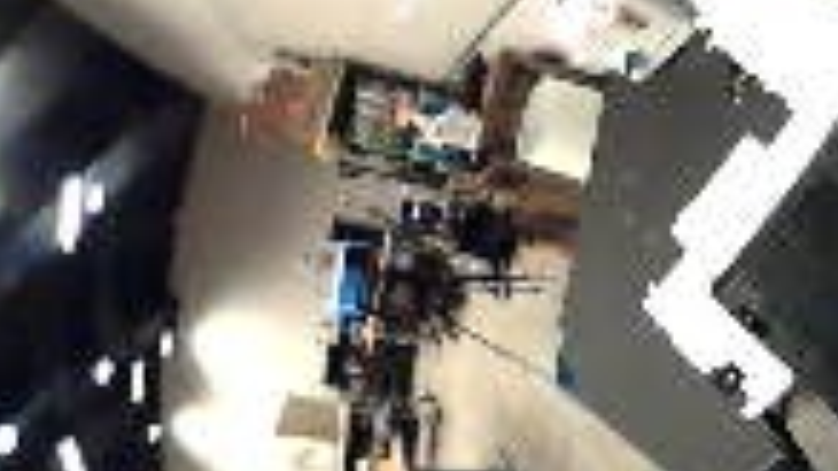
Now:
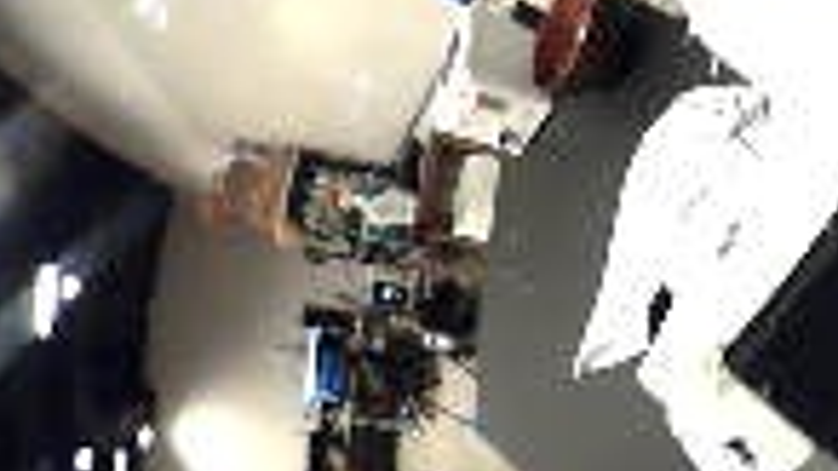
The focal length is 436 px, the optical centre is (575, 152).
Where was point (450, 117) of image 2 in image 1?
[574, 32]
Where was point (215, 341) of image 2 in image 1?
[243, 249]
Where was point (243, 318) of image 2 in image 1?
[274, 227]
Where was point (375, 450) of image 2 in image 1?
[393, 365]
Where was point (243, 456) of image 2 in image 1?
[263, 364]
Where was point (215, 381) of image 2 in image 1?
[240, 289]
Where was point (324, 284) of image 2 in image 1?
[353, 198]
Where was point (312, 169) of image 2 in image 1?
[360, 83]
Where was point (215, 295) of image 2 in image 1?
[244, 205]
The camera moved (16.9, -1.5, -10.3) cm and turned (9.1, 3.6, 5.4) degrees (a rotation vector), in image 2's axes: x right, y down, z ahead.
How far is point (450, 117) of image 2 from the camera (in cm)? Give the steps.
In image 1: (574, 32)
Lens distortion: small
Corrected for the turn = (574, 32) rotated by (-9.1, -3.6, -5.4) degrees = (539, 106)
Disparity in x = 539 - 450 = 89 px
Pixels from centre = 539 - 575 = -36 px
Depth = (focal length * move right - pixels from centre * move ahead) / disparity = (436 * 16.9 - (-36) * (-10.3)) / 89 = (7368.4 - 370.8) / 89 = 6997.6 / 89 = 78.6 cm
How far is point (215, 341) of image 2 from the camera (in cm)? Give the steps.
In image 1: (243, 249)
Lens distortion: too large to triangulate
Estimated depth ≈ 418.1 cm
